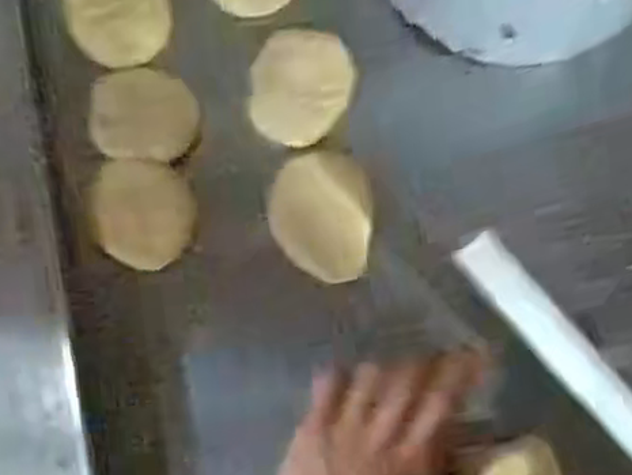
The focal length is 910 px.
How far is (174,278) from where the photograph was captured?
1.899ft

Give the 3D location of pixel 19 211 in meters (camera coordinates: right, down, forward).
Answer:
(-0.192, -0.017, 0.575)

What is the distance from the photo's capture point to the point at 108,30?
611mm

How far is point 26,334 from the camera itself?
565 millimetres

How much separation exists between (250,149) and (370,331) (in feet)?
0.474

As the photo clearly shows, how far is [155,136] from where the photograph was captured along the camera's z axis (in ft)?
1.932

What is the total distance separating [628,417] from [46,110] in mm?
388

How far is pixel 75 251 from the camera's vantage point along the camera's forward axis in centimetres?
56.9

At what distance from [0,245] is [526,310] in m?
0.328

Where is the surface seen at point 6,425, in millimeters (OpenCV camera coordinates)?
(-200, 120, 558)

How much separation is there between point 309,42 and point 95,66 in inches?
5.60

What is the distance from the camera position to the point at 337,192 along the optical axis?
1.920 ft

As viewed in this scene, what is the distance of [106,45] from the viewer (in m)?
0.611

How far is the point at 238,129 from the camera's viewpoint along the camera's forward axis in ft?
1.973

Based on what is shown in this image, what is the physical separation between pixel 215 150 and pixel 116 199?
2.82 inches

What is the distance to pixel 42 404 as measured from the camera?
55.7cm

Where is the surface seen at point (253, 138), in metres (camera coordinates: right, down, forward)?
(-0.043, -0.063, 0.603)
